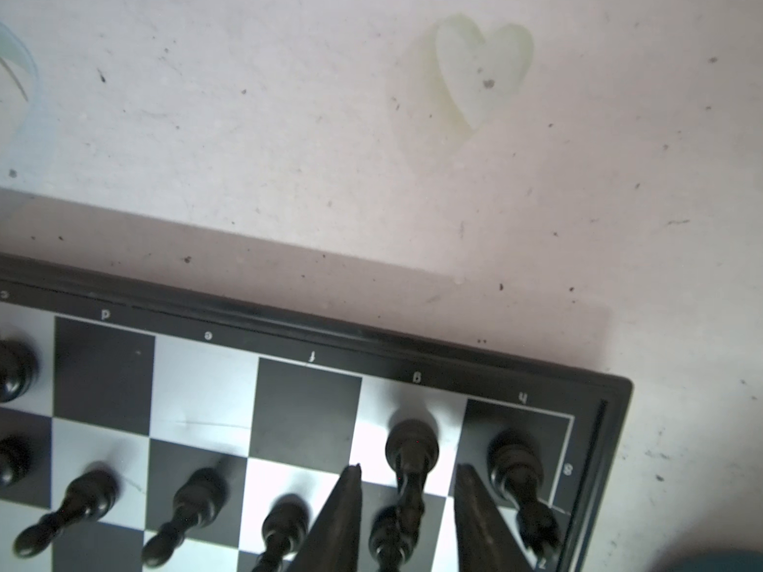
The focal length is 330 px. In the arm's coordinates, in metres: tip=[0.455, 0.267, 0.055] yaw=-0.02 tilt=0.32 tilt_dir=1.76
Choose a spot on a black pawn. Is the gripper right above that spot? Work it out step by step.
Black pawn: pixel (199, 499)
Going straight down, the gripper lands at: (403, 484)
Offset right in the image ≈ -0.071 m
Offset up in the image ≈ -0.016 m
Image right, in the arm's axes = (cos(yaw), sin(yaw)) = (cos(-0.02), sin(-0.02)) = (1.000, -0.020)
Image up, in the arm's axes = (-sin(yaw), cos(yaw)) = (0.020, 1.000)
Move = offset right × image right + offset up × image up = -0.071 × (1.000, -0.020) + (-0.016) × (0.020, 1.000) = (-0.071, -0.015) m
Target = tip + move = (0.455, 0.267) + (-0.071, -0.015) = (0.384, 0.252) m
Length of the move = √((-0.071)² + (-0.015)²) = 0.073 m
Lined up (within 0.02 m)? 0.073 ≥ 0.02, so no
